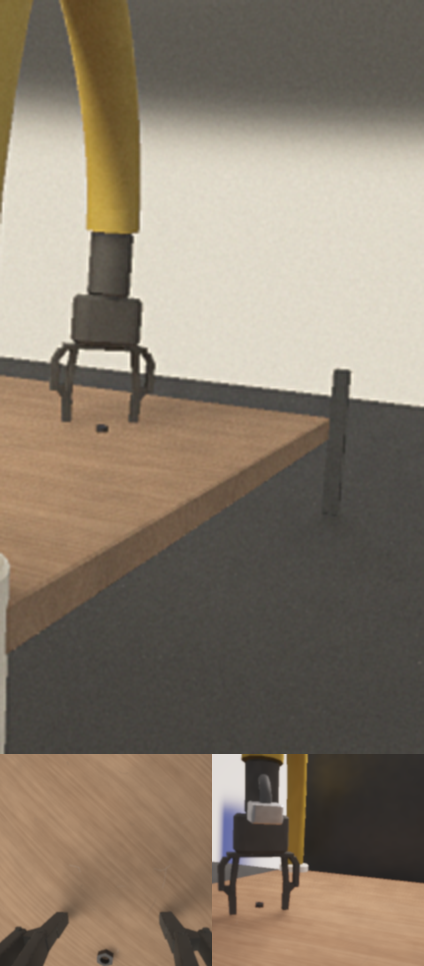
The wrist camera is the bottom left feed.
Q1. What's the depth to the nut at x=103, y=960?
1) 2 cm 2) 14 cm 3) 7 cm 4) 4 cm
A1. 2

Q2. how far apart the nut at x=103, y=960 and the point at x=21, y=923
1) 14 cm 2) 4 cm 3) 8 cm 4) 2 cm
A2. 3

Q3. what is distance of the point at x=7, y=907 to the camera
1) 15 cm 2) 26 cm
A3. 1

